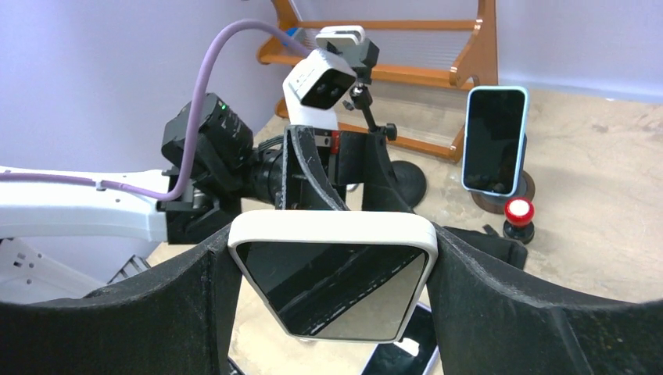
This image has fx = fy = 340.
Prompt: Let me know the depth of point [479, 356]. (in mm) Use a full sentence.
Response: In this image, the depth of point [479, 356] is roughly 87 mm.

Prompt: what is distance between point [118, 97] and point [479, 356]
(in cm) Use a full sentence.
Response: The distance from point [118, 97] to point [479, 356] is 76.7 cm.

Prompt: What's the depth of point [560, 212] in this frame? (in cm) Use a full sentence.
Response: Point [560, 212] lies at roughly 49.1 cm from the camera.

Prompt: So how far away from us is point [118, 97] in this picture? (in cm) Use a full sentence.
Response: Point [118, 97] is at a depth of 65.4 cm.

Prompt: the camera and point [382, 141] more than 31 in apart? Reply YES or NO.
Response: NO.

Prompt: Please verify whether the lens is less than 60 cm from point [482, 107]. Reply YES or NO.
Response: YES.

